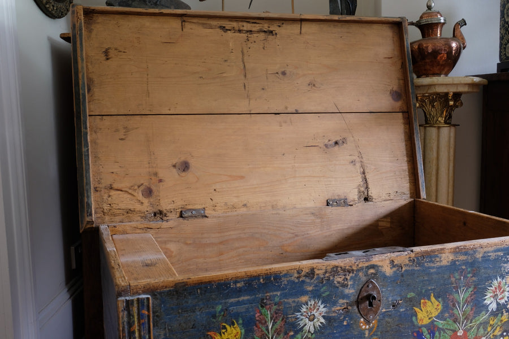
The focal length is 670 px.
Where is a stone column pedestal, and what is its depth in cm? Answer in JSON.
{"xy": [441, 130], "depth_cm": 262.3}
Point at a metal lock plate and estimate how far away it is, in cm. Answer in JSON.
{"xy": [370, 300], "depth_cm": 167.8}
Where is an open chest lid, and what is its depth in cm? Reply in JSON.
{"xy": [241, 113], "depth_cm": 221.4}
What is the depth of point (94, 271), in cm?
218.7
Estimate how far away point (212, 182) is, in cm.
216.1
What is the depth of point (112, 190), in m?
2.07
